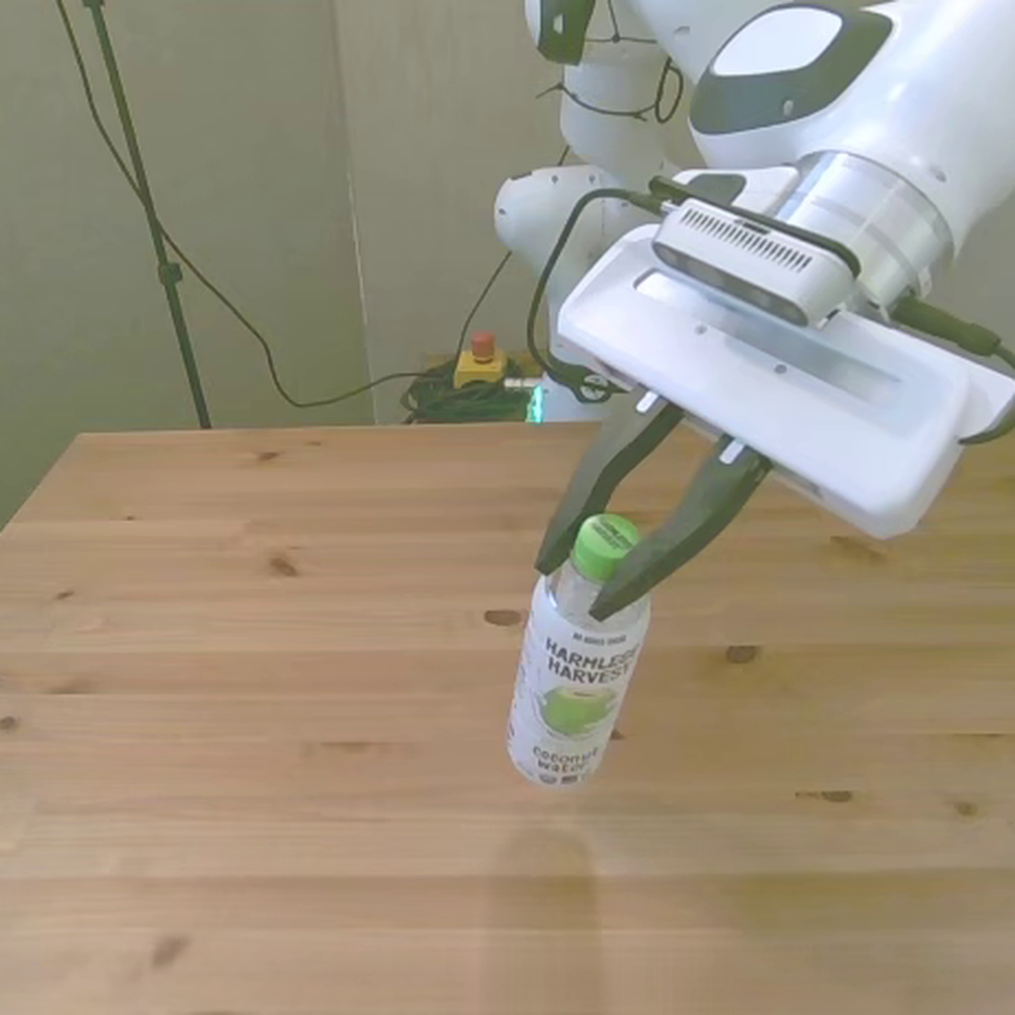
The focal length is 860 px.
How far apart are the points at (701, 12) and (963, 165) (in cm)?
29.4
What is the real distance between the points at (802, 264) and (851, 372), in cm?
5.4
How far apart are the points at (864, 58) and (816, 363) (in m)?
0.153
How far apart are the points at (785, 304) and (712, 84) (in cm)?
14.0
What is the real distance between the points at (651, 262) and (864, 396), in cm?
13.2
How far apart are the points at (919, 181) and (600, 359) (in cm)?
16.1
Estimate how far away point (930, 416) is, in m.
0.341
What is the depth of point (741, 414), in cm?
38.0
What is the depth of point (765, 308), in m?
0.396
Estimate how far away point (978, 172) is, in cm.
37.5
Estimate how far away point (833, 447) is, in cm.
35.4
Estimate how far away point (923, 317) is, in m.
0.371
